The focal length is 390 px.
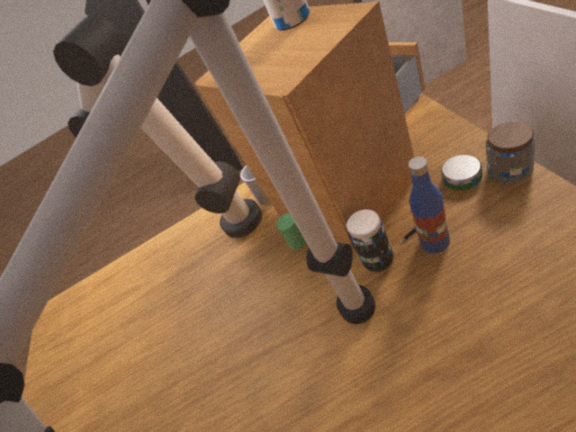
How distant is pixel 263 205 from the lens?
1.118 metres

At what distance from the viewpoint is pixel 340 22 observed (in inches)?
27.03

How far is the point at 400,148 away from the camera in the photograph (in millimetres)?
877

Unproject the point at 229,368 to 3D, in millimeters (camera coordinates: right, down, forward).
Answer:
(-124, 320, 828)

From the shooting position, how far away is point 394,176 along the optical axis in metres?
0.894

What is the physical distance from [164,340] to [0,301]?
0.654 metres

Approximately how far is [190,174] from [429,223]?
0.546m

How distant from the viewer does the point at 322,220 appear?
1.956ft

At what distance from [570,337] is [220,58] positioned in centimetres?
66.3

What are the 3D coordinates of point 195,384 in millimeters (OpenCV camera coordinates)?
(-195, 357, 835)

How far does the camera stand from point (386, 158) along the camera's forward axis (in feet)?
2.780

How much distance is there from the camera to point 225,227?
106.8 cm

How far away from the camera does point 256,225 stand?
1061 millimetres

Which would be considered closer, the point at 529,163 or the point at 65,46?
the point at 65,46

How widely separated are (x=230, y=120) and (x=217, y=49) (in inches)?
15.19

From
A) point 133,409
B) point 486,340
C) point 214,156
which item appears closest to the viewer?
point 486,340

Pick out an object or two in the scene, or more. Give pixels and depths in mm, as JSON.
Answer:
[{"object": "bottle", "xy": [427, 209], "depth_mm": 715}, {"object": "cylinder", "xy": [291, 231], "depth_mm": 916}, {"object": "can", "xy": [462, 172], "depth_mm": 873}, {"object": "jar", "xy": [510, 152], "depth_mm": 780}]
